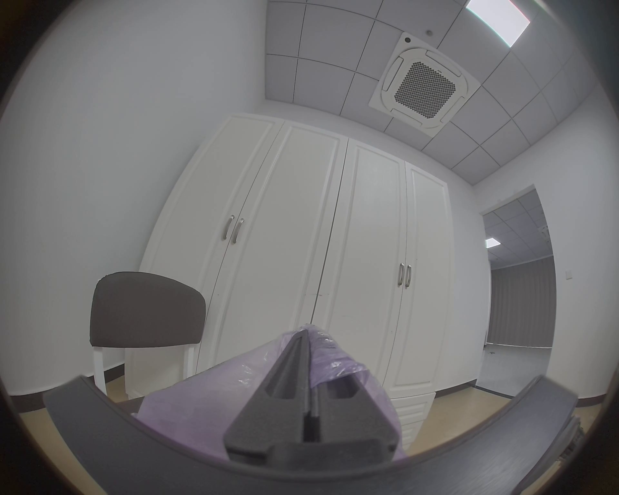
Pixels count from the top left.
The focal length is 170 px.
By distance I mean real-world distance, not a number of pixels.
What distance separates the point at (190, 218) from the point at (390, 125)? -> 2.302 m
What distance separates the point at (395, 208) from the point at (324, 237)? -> 0.436 m
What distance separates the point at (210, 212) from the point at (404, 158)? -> 2.137 m
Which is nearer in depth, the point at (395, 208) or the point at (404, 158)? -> the point at (395, 208)
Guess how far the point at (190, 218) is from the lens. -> 0.633 m
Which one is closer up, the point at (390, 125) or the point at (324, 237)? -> the point at (324, 237)
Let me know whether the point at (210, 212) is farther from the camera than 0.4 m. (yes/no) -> yes
